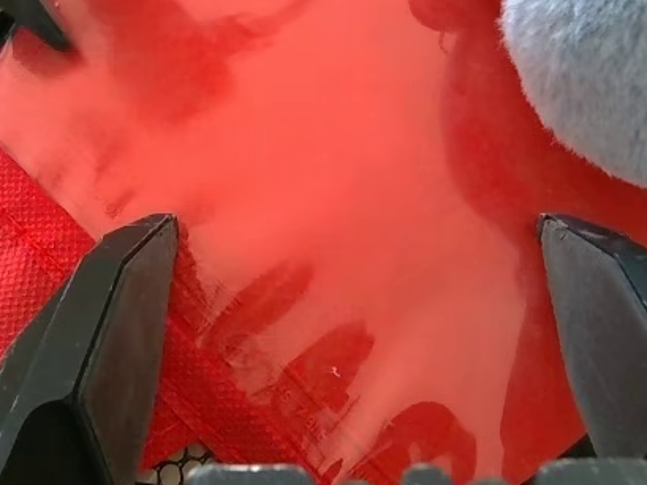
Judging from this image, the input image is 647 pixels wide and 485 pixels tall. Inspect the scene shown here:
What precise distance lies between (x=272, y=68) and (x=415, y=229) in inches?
1.81

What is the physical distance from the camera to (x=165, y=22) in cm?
13.5

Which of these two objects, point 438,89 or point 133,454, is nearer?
point 133,454

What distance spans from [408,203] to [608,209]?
0.129ft

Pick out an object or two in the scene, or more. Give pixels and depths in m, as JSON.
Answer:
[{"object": "ping-pong paddle", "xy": [287, 109], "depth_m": 0.130}]

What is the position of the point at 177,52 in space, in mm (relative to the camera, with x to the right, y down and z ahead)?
(-32, -42, 133)

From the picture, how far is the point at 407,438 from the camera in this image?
0.11 metres

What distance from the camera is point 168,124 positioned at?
13.0 centimetres

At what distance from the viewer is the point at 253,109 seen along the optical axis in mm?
130

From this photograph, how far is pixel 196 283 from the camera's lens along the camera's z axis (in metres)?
0.12

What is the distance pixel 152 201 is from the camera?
12.5 cm

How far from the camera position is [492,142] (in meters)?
0.13

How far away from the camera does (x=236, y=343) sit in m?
0.12

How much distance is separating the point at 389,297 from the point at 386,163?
28 mm

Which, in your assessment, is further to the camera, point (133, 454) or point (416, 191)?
point (416, 191)

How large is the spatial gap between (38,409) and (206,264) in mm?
52

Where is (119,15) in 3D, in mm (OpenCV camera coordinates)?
(-46, -51, 136)
